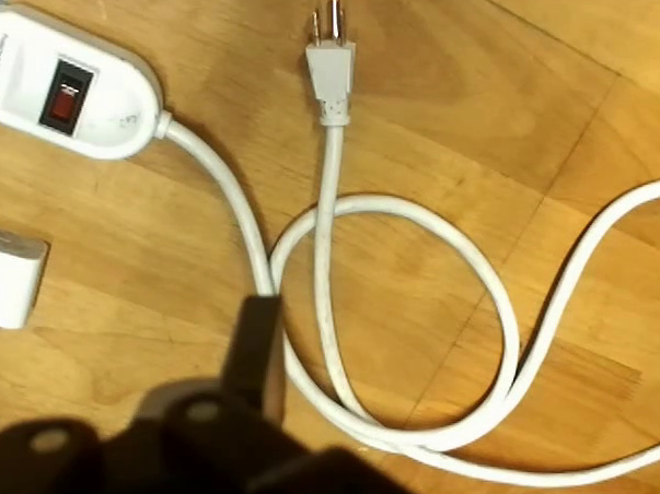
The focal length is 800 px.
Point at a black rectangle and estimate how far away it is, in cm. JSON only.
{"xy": [69, 85], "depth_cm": 35.5}
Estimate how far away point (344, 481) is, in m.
0.092
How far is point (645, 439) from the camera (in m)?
0.534
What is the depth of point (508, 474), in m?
0.516
